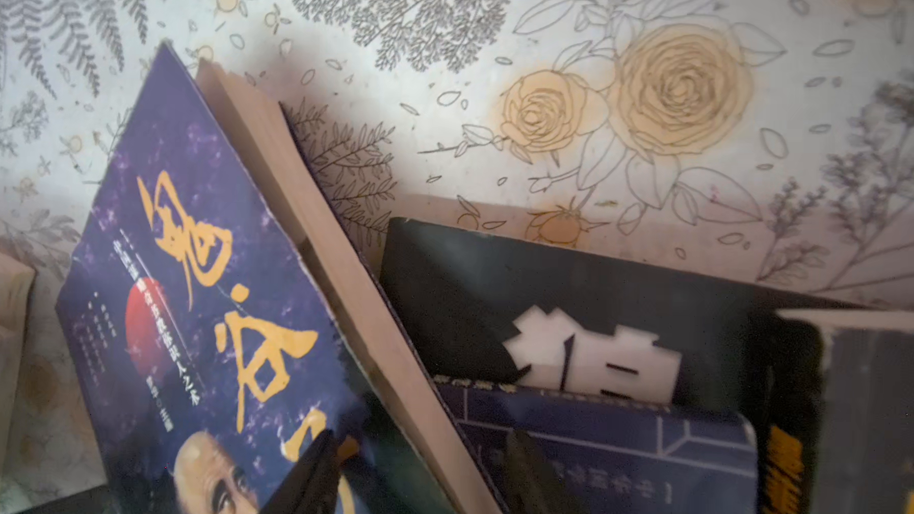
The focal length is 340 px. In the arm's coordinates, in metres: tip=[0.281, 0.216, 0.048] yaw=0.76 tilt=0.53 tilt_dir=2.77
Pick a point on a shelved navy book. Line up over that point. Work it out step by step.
Shelved navy book: at (218, 372)
Where the gripper would land: (424, 453)
Offset right in the picture: about -0.065 m
Offset up in the picture: about 0.017 m
Picture right, in the arm's axes = (cos(yaw), sin(yaw)) = (cos(0.76), sin(0.76)) = (0.725, 0.689)
Picture up, in the arm's axes = (-sin(yaw), cos(yaw)) = (-0.689, 0.725)
Move = offset right * picture right + offset up * picture up = -0.065 * (0.725, 0.689) + 0.017 * (-0.689, 0.725) = (-0.059, -0.032) m
Goal = tip + move = (0.281, 0.216) + (-0.059, -0.032) = (0.222, 0.184) m
Distance to move = sqrt((-0.059)^2 + (-0.032)^2) = 0.067 m
Lined up before moving (within 0.02 m)? 0.067 >= 0.02, so no
